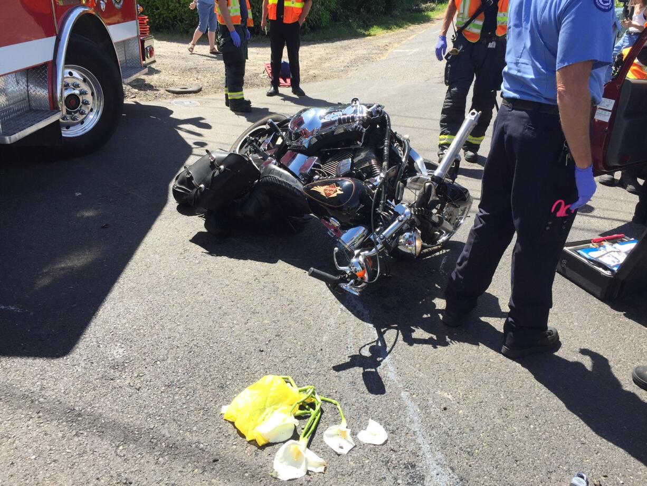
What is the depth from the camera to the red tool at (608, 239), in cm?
428.1
